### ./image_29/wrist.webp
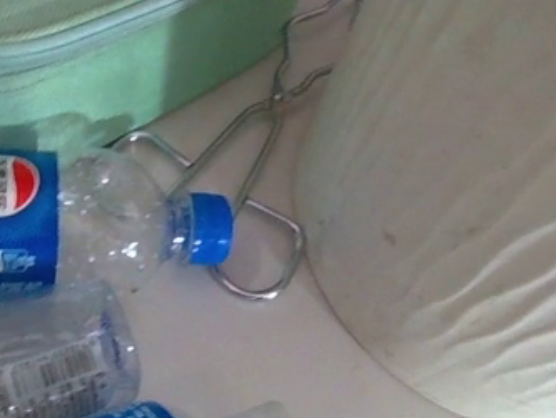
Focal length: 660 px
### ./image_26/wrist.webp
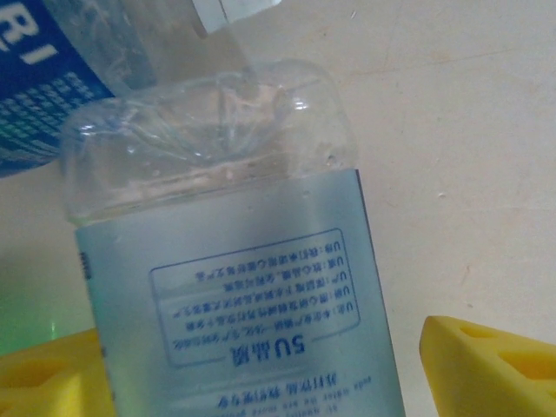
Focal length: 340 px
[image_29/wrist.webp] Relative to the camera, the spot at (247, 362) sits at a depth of 11.1 inches.
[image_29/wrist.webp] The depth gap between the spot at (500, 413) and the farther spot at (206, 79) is 1.8 inches.
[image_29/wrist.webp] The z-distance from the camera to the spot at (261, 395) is 10.9 inches.
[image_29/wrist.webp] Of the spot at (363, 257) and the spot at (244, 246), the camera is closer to the spot at (363, 257).
